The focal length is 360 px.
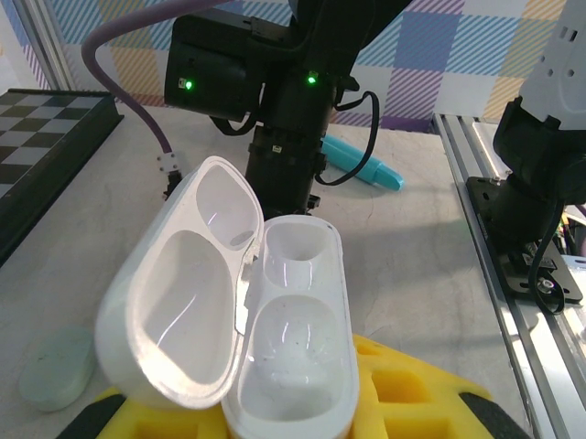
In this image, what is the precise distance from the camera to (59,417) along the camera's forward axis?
256 mm

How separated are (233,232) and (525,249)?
40.0 cm

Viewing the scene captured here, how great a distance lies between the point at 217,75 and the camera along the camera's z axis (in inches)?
9.37

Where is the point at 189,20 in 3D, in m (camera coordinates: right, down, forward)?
(-0.061, -0.125, 0.222)

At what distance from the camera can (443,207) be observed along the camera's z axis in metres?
0.449

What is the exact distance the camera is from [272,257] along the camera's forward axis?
0.268ft

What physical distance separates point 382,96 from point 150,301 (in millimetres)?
679

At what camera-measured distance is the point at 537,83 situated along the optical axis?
0.304m

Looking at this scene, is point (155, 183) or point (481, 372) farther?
point (155, 183)

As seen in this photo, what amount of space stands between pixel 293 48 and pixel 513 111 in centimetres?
22.7

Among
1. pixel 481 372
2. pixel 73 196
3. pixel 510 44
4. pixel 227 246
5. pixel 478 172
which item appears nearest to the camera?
pixel 227 246

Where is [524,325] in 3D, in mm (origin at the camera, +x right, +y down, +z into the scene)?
(215, 95, 323)

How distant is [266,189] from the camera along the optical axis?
0.906 feet

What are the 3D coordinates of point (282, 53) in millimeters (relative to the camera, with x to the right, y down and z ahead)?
(-3, -108, 231)

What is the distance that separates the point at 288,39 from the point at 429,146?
395 millimetres

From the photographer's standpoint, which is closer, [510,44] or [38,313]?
[38,313]

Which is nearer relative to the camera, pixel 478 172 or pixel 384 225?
pixel 384 225

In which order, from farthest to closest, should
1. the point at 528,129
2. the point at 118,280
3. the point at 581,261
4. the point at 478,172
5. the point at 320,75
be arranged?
the point at 478,172 > the point at 581,261 > the point at 528,129 > the point at 320,75 > the point at 118,280

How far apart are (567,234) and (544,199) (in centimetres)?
10.8

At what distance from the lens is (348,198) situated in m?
0.460

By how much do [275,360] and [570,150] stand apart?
13.54 inches

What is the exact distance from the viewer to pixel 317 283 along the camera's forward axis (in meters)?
0.074

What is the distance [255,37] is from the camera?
0.229m
